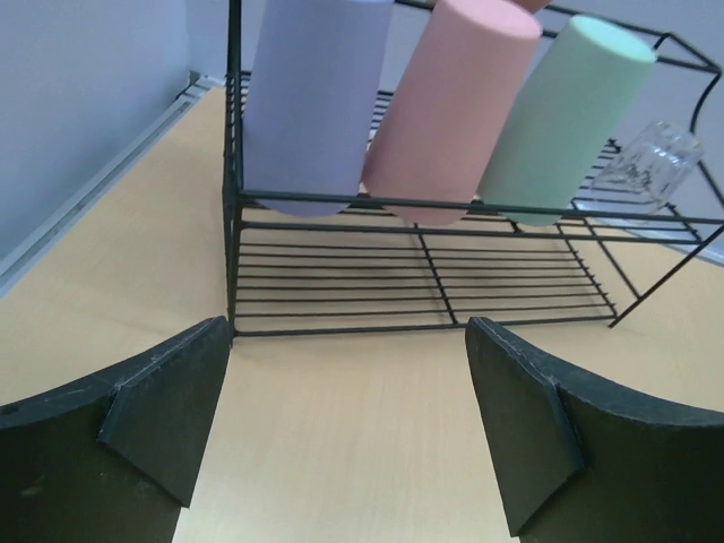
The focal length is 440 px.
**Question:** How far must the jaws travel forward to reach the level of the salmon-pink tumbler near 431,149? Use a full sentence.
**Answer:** The forward distance from the fingertips along the gripper's pointing direction to the salmon-pink tumbler near 431,149 is 14.6cm.

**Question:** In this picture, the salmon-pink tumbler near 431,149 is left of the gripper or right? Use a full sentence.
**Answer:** In this image, the salmon-pink tumbler near 431,149 sits on the gripper's right.

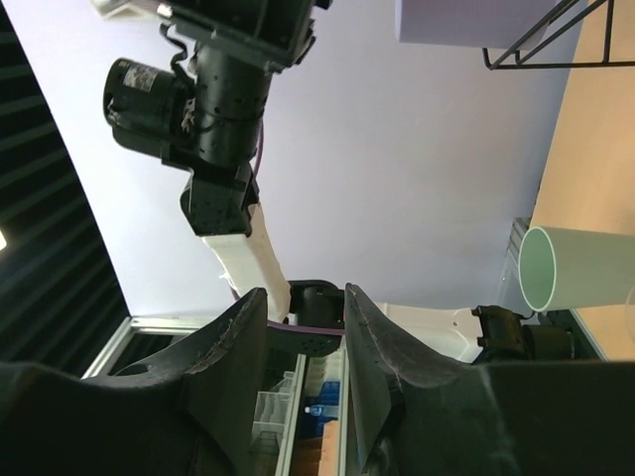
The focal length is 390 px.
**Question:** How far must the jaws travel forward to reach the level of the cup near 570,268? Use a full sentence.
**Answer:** The forward distance from the fingertips along the gripper's pointing direction to the cup near 570,268 is 12.6cm.

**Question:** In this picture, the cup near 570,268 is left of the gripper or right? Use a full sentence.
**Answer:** In this image, the cup near 570,268 sits on the gripper's right.

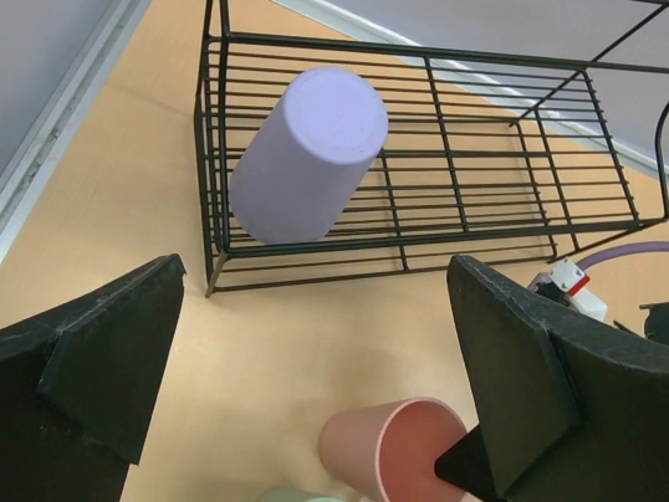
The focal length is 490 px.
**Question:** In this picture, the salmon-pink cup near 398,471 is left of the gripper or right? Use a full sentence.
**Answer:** In this image, the salmon-pink cup near 398,471 sits on the gripper's right.

